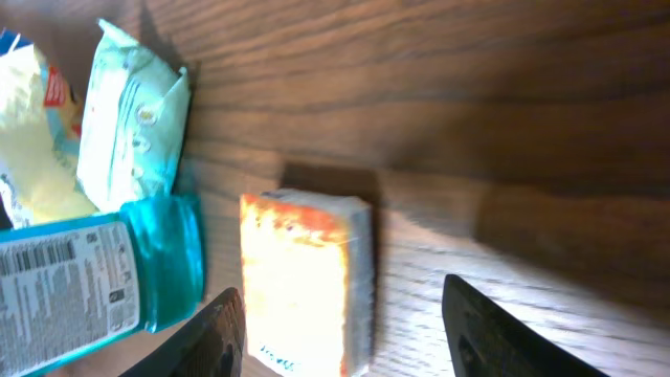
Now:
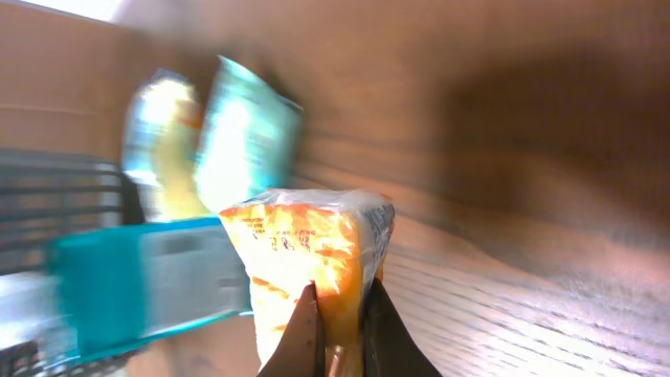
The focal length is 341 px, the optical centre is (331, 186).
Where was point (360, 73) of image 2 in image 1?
[260, 30]
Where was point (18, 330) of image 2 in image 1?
out of view
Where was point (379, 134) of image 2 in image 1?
[286, 99]
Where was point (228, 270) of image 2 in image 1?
[116, 278]
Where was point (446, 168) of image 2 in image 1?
[362, 130]
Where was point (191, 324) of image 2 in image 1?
[66, 352]
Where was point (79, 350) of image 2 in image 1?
out of view
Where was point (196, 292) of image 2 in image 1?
[70, 311]
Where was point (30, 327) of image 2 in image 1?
out of view
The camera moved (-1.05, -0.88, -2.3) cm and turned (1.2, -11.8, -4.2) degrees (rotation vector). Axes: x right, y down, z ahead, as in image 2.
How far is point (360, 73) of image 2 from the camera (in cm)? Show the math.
Match in image 1: (260, 30)
Lens distortion: small
Corrected for the turn = (260, 30) rotated by (-1.2, 11.8, 4.2) degrees = (342, 39)
Shift in y = 39 − 73 = -34 px
Pixels from centre = 39 − 186 = -147 px
Depth = (focal length × move down − pixels from centre × move ahead) ÷ shift = (341 × (-0.88) − (-147) × (-2.3)) ÷ (-34) = (-300.08 − 338.1) ÷ (-34) = -638.18 ÷ (-34) = 18.8 cm
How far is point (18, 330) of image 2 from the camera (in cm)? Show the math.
Match in image 1: out of view, so can't triangulate
Estimated depth ≈ 15.8 cm
